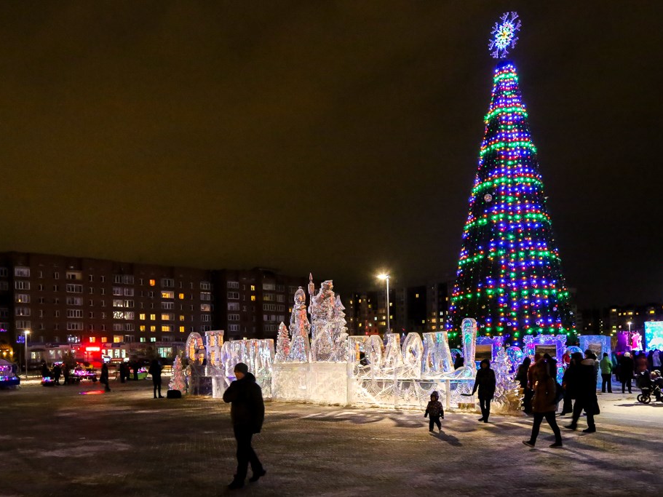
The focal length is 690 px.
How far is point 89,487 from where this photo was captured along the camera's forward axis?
9513 mm

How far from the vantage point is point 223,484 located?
948 centimetres

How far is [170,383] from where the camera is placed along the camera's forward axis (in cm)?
2829

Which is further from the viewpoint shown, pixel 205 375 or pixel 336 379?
pixel 205 375

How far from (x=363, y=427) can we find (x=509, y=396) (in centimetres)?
427

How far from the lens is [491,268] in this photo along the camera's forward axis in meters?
35.9

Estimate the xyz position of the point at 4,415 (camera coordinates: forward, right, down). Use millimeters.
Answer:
(21203, -10057, 5142)

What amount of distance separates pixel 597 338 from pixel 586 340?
0.57 metres

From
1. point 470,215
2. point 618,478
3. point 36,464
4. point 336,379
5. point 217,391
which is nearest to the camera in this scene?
point 618,478

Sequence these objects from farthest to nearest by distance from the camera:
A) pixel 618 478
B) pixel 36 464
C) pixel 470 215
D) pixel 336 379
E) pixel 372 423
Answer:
1. pixel 470 215
2. pixel 336 379
3. pixel 372 423
4. pixel 36 464
5. pixel 618 478

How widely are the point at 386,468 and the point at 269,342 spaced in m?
14.8

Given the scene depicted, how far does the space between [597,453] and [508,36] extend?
28.5 meters

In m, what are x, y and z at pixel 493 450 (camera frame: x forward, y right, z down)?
(11.77, 2.76, 3.45)

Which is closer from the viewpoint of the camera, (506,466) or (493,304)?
(506,466)

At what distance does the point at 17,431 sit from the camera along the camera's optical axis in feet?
54.5

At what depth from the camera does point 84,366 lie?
61.8m

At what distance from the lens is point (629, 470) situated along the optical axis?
31.8 feet

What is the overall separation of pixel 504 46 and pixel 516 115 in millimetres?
3854

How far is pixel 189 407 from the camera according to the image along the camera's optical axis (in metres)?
22.6

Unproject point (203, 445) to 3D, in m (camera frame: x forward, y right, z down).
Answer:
(13.34, -2.48, 3.81)

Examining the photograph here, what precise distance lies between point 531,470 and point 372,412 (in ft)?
31.0

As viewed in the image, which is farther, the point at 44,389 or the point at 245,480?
the point at 44,389

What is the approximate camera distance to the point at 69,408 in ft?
76.2
